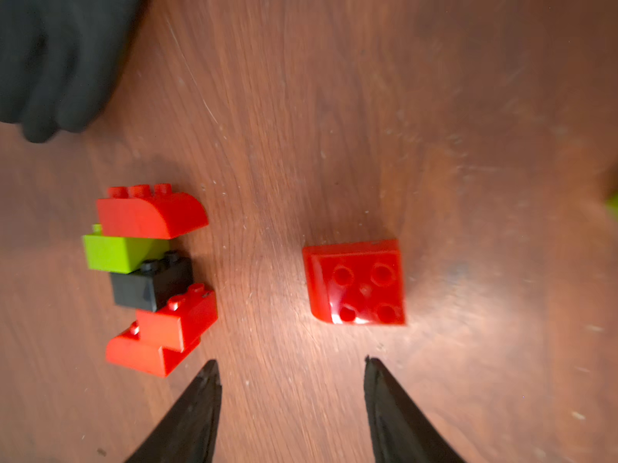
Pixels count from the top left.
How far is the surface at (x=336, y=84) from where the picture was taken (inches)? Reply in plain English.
From the viewpoint of this photo, the surface at (x=336, y=84) is 4.8 inches away.
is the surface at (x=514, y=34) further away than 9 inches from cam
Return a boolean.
False
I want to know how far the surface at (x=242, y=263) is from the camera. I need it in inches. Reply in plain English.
Looking through the camera, the surface at (x=242, y=263) is about 6.0 inches away.
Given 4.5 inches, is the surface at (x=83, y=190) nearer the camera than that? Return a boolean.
False
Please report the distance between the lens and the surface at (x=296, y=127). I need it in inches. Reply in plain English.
The estimated depth of the surface at (x=296, y=127) from the camera is 5.1 inches.
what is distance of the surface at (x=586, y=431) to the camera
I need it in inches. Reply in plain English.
The surface at (x=586, y=431) lies at roughly 4.9 inches from the camera.
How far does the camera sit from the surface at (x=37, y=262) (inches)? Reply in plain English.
From where the picture was taken, the surface at (x=37, y=262) is about 7.9 inches away.
